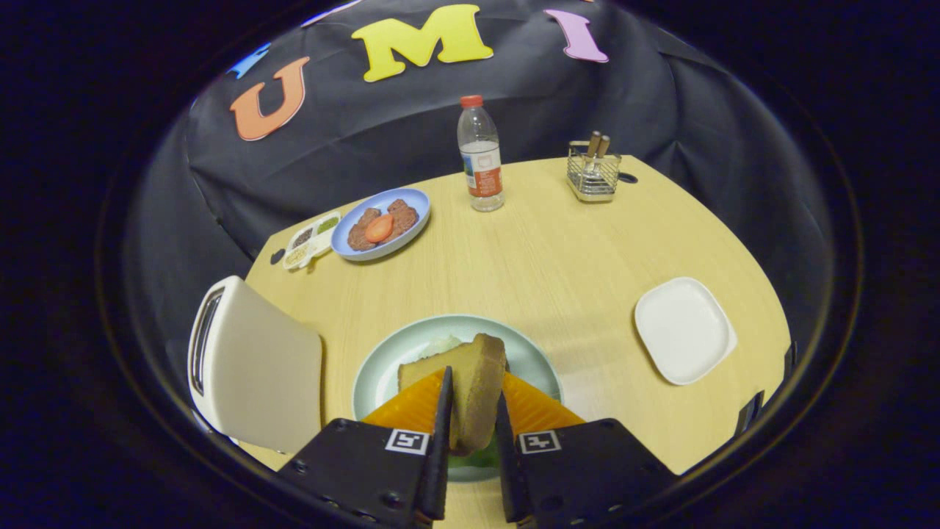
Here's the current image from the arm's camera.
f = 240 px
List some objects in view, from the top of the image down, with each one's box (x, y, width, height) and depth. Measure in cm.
plastic bottle: [458, 95, 47, 117], 29.6 cm
metal wire basket: [567, 141, 54, 61], 37.3 cm
blue plate: [331, 188, 99, 73], 45.4 cm
brown meat patty: [380, 199, 38, 44], 41.6 cm
brown meat patty: [347, 208, 35, 43], 39.2 cm
white square plate: [283, 211, 59, 59], 39.8 cm
tomato slice: [364, 214, 30, 29], 39.2 cm
light green plate: [352, 314, 211, 167], 20.0 cm

